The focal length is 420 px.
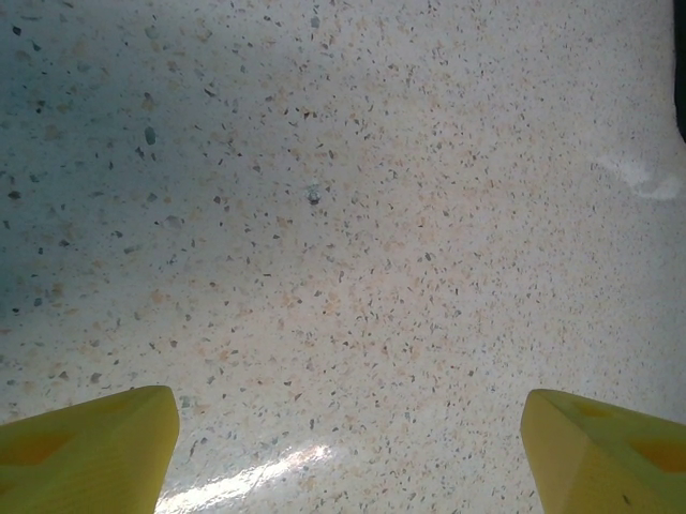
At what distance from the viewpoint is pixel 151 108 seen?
134 mm

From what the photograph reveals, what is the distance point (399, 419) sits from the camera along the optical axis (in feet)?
0.651

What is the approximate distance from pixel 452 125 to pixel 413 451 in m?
0.168

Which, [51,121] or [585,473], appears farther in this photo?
[51,121]

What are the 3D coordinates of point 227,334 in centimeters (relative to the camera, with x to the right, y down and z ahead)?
(-4.1, 2.8, 14.9)

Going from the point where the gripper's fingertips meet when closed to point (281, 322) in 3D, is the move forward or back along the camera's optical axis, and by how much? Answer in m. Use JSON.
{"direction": "forward", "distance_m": 0.069}

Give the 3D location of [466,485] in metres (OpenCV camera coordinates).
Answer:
(0.069, 0.127, 0.229)

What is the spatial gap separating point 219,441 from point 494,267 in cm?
17.3

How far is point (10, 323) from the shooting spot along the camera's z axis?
0.113 metres

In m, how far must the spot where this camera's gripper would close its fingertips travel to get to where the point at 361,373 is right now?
0.094

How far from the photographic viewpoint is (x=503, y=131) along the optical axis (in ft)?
0.812

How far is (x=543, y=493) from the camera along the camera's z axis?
85 millimetres

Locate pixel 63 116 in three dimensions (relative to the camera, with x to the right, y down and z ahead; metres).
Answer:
(-0.081, -0.041, 0.120)

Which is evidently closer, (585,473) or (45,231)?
(585,473)

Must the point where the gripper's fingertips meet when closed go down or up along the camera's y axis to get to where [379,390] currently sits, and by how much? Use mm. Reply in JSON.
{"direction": "down", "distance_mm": 27}

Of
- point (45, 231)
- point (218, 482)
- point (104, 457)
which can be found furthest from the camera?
point (218, 482)

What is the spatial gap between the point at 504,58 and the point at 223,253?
208 millimetres

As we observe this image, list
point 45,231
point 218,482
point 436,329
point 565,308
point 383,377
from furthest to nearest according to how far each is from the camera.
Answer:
1. point 565,308
2. point 436,329
3. point 383,377
4. point 218,482
5. point 45,231

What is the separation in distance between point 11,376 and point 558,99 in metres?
0.329

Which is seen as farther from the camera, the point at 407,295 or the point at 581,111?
the point at 581,111

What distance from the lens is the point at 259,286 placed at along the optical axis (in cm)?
15.6

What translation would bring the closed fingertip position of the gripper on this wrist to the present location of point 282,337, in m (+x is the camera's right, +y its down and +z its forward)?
(-0.025, -0.003, 0.069)

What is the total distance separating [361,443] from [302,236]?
9.7 centimetres

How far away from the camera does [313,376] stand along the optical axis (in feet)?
0.559

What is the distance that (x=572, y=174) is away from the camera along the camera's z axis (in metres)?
0.298

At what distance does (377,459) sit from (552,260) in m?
0.180

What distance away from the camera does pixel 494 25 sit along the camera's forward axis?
242 mm
